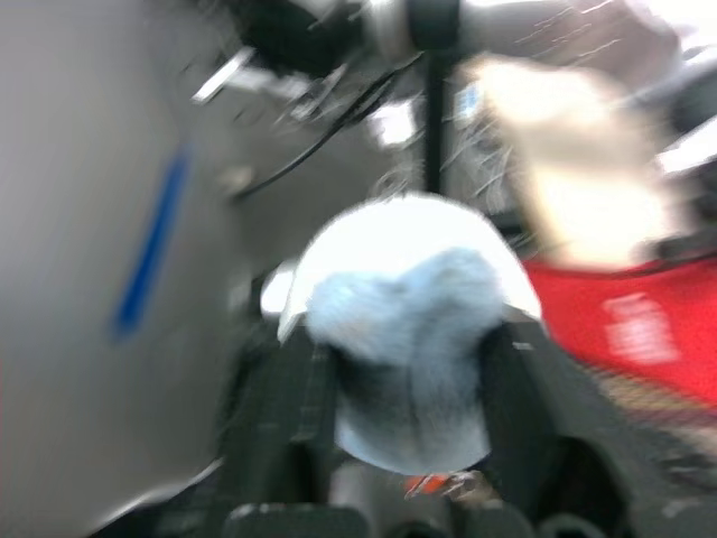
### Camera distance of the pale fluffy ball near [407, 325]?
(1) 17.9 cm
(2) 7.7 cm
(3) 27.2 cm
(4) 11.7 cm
2

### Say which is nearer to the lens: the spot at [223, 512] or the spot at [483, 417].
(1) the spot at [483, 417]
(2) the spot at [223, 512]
2

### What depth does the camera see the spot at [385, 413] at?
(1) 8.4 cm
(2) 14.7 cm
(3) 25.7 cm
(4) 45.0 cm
1

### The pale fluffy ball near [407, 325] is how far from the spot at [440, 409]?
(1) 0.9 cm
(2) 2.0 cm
2

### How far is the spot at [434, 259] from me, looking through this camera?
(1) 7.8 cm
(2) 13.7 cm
1

